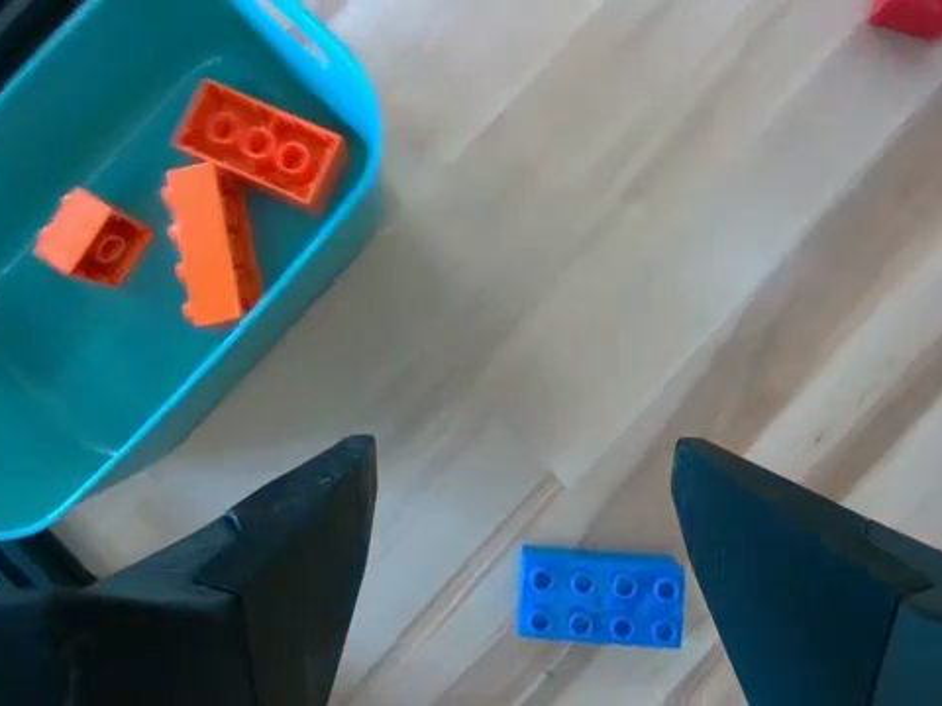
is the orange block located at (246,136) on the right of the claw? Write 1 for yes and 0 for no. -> 0
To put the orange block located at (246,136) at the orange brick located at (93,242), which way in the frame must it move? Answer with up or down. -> Down.
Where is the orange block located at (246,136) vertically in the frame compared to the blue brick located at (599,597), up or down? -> Up.
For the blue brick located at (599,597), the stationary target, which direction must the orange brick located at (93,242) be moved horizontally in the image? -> Right.
